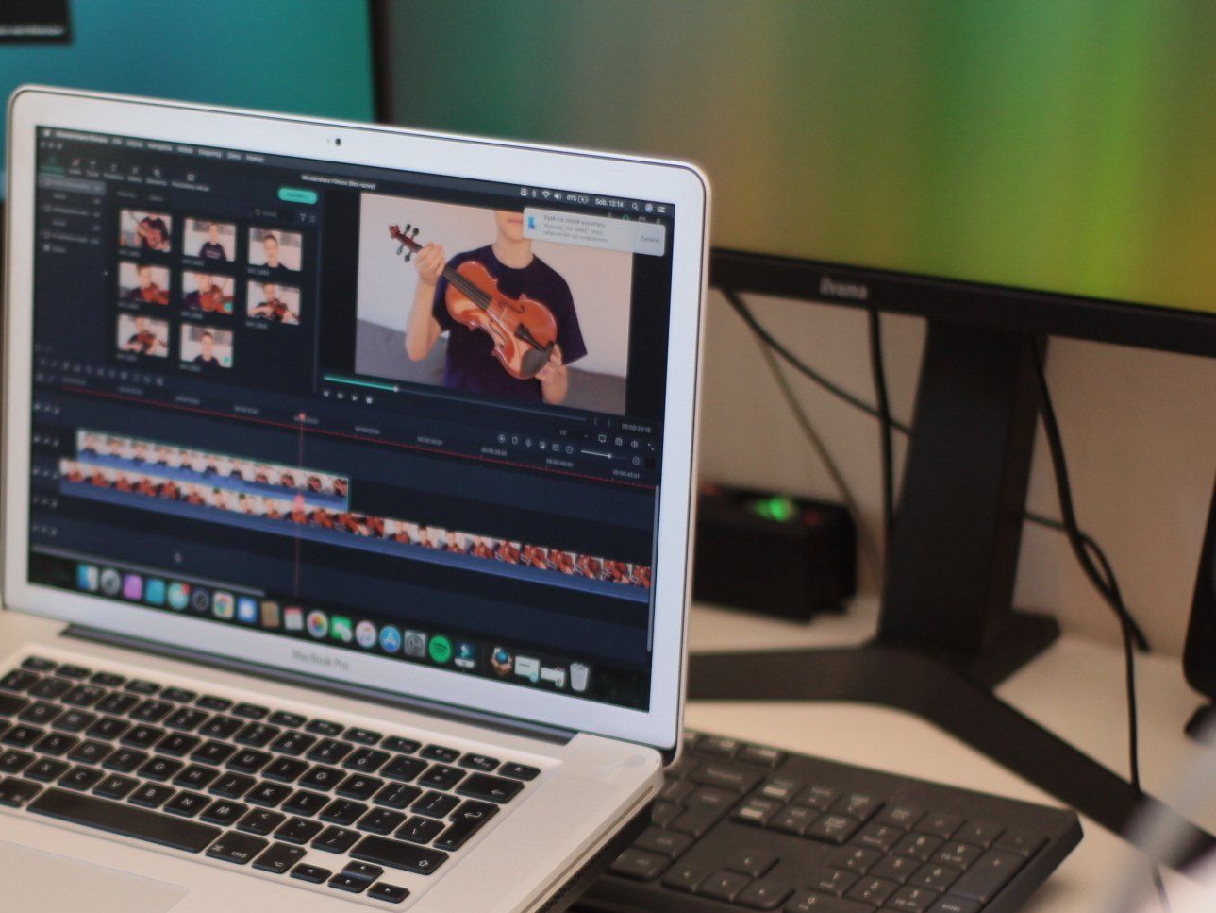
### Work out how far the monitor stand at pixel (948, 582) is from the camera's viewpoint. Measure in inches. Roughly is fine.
Approx. 56 in.

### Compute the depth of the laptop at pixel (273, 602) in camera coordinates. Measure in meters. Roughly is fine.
Approx. 1.33 m.

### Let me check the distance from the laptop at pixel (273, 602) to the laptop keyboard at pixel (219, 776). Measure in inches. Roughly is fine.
Approx. 4 in.

